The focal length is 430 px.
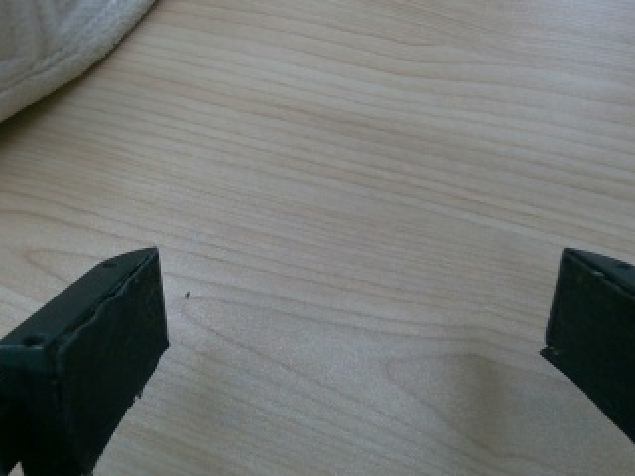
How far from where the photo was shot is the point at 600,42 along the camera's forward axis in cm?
17.5

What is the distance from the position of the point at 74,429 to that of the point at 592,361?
0.08 m

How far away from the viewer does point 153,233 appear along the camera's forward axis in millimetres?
130

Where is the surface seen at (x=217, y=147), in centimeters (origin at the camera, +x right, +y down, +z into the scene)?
(-3.4, -3.1, 14.6)

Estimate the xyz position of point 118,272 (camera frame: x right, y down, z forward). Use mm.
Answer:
(-33, 6, 71)

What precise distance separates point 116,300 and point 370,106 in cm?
11.8

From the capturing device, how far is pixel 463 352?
0.377 ft

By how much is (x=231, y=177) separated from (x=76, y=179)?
0.05 metres

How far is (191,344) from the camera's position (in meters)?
0.12

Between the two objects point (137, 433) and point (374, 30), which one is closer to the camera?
point (137, 433)

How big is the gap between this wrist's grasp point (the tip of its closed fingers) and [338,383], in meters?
0.03

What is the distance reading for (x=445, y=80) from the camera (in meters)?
0.16

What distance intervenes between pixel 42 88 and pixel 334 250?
11.8cm

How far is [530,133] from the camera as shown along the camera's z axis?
0.497 ft

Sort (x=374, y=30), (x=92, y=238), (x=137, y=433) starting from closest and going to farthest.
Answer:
(x=137, y=433), (x=92, y=238), (x=374, y=30)

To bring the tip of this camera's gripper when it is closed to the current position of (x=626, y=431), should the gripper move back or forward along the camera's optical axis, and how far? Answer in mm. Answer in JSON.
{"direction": "back", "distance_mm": 45}

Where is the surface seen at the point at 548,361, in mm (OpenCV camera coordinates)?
(60, 32, 112)

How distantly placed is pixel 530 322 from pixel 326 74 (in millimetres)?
111

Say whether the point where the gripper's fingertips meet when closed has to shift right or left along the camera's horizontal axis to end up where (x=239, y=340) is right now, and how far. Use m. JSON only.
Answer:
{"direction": "left", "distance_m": 0.030}

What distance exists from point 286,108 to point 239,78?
2.4 centimetres

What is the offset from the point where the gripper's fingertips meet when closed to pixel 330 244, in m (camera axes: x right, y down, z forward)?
(-0.005, -0.004, 0.017)

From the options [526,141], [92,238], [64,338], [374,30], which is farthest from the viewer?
[374,30]

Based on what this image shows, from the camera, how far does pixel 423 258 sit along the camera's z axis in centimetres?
12.8

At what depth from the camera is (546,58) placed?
0.17m

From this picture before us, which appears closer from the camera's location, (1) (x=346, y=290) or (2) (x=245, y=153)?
(1) (x=346, y=290)

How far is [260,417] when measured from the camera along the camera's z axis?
0.351 ft

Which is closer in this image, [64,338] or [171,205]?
[64,338]
